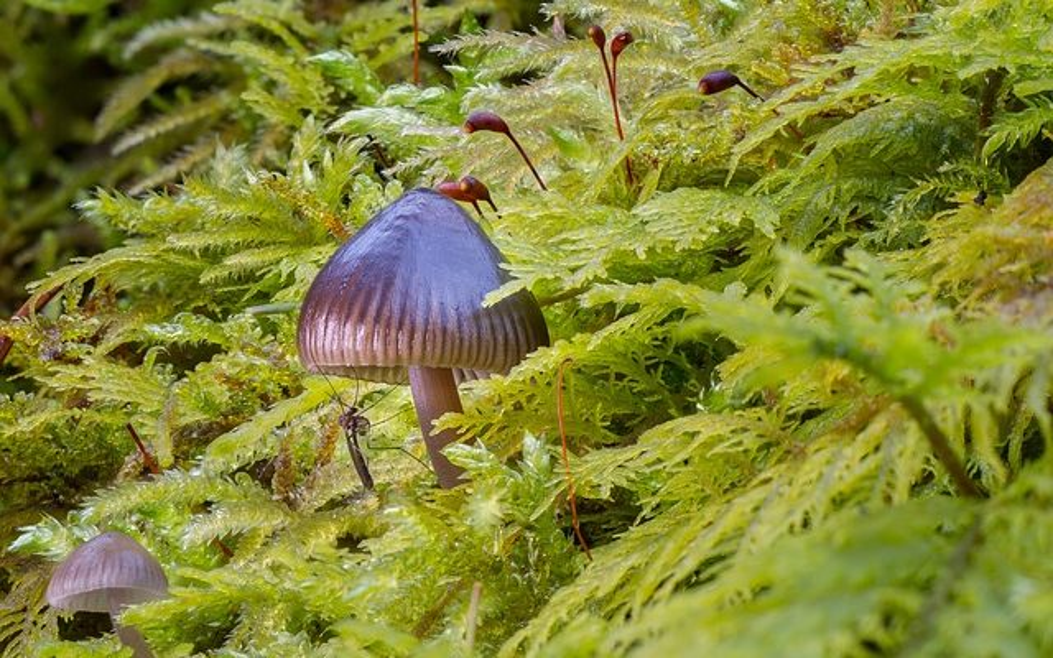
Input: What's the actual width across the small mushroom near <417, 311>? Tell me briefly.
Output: 1.6 centimeters, roughly.
